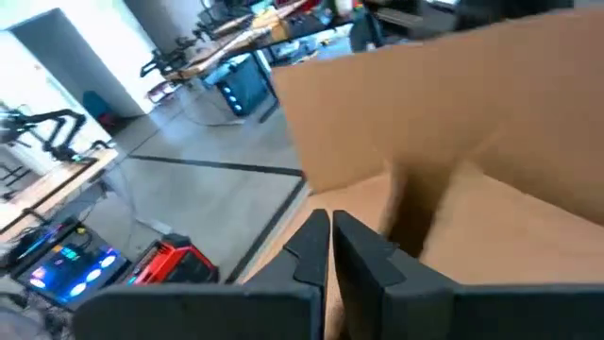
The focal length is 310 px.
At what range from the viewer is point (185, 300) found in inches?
1.35

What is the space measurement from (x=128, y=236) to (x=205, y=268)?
1400 mm

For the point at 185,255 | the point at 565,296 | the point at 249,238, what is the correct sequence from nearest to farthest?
the point at 565,296 → the point at 185,255 → the point at 249,238

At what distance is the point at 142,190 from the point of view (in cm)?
336.9

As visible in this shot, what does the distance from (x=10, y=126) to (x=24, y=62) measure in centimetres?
257.9

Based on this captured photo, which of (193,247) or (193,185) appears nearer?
(193,247)

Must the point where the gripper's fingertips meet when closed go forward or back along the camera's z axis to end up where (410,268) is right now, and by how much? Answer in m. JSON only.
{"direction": "back", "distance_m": 0.045}

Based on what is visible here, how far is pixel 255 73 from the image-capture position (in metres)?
3.770

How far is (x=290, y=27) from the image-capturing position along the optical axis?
8.594ft

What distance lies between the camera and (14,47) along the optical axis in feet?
12.787

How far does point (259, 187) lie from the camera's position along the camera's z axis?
2.492 meters

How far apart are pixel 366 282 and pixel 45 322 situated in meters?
3.051

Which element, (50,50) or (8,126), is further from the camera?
(50,50)

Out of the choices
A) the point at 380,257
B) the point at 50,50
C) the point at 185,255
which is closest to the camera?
the point at 380,257

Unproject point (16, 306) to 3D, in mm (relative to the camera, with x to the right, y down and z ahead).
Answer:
(-2154, 993, 2268)

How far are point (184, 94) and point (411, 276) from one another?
228.16 inches

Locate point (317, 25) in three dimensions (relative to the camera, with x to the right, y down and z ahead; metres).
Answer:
(0.100, -1.145, 2.347)

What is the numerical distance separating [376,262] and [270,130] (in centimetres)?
320.2

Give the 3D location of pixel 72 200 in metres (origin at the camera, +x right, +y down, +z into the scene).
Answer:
(-1.793, 0.209, 2.332)

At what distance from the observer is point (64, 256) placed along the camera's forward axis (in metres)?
2.148

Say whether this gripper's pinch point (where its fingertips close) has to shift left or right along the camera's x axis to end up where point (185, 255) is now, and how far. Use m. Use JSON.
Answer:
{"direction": "left", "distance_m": 0.629}

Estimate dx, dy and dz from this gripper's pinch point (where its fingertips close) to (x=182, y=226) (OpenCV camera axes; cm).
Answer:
(-101.1, 41.3, 239.2)

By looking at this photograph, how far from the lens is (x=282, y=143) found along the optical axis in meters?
2.892

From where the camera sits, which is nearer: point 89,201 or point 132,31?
point 89,201

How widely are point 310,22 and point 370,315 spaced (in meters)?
2.650

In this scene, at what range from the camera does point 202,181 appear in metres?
2.969

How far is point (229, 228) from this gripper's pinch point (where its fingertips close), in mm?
2233
